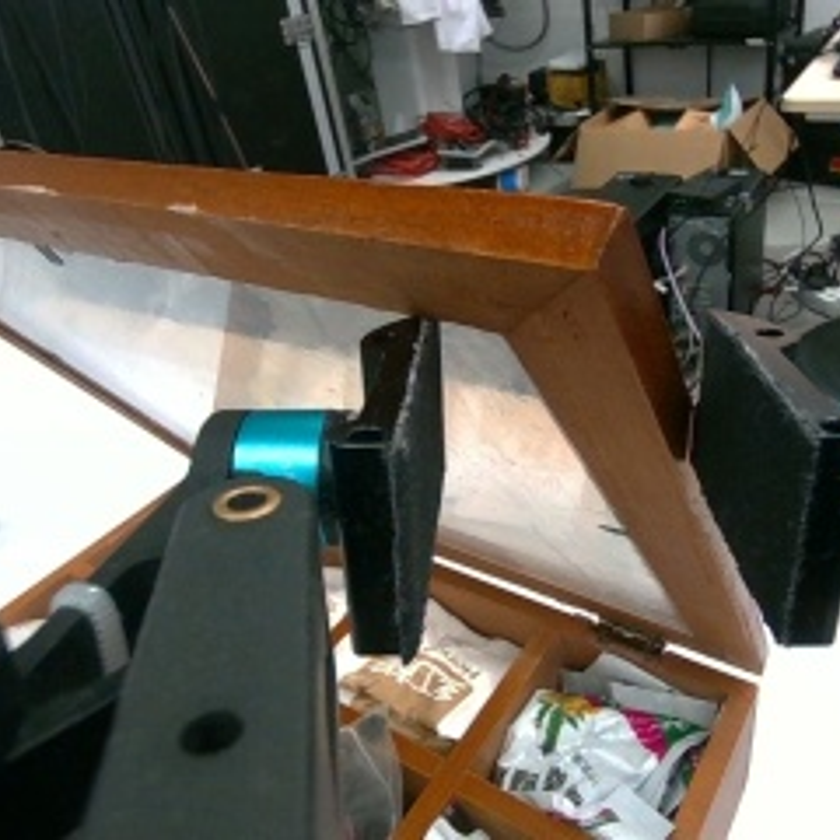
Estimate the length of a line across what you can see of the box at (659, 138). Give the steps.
Real span ≈ 65.6 cm
Edge pixels: (579, 145), (788, 129)
Apparent span = √((788 - 579)² + (145 - 129)²) = 210 px
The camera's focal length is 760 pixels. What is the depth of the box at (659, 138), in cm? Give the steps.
Depth = focal length × real span / apparent span = 760 × 65.6 / 210 = 237.4 cm
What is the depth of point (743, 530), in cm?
10.1
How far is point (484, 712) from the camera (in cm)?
22.7
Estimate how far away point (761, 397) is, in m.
0.094
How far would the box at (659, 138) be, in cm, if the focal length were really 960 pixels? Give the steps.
Depth = focal length × real span / apparent span = 960 × 65.6 / 210 = 299.9 cm
